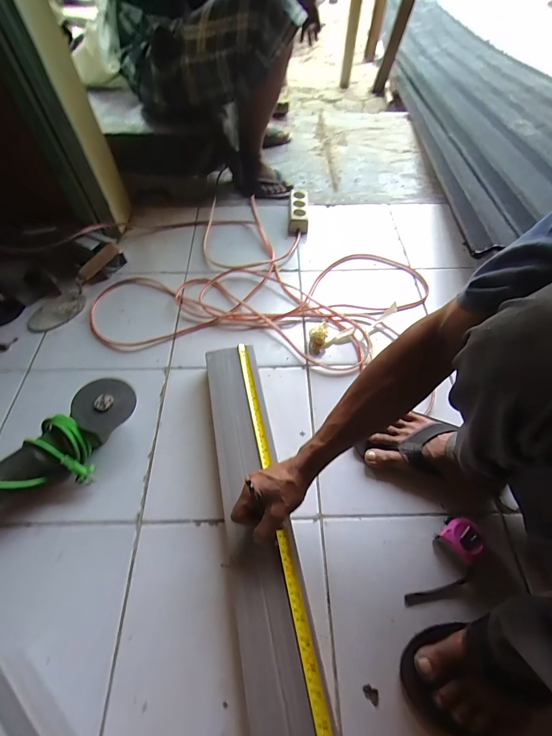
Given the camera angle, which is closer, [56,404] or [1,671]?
[1,671]

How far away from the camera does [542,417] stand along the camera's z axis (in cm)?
21.0

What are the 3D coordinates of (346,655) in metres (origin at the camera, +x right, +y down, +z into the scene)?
(0.098, 0.397, 0.441)

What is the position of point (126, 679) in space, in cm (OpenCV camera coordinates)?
(-20.0, 41.6, 42.7)

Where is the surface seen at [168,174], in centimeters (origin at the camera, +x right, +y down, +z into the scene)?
(-32.9, -59.1, 97.5)

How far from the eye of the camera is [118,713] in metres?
0.408

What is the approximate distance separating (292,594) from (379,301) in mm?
685

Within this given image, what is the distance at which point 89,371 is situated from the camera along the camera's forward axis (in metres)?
0.673

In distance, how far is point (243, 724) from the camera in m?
0.408

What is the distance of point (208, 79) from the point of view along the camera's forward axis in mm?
833

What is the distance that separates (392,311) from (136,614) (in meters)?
0.732

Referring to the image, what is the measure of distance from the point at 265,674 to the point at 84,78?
65.72 inches

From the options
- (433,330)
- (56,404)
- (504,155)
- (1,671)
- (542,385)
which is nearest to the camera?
(542,385)

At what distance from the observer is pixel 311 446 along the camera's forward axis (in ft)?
1.431

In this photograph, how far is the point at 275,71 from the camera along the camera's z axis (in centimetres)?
74.0

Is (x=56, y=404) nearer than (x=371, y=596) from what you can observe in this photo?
No

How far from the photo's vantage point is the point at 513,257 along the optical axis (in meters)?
0.260

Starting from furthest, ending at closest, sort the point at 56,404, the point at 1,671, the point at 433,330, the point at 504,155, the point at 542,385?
the point at 504,155, the point at 56,404, the point at 1,671, the point at 433,330, the point at 542,385

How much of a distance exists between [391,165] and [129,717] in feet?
5.025

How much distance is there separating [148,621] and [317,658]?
24.5cm

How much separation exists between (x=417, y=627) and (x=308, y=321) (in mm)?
580

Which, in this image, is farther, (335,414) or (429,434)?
(429,434)

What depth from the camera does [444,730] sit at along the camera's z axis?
39.7 cm
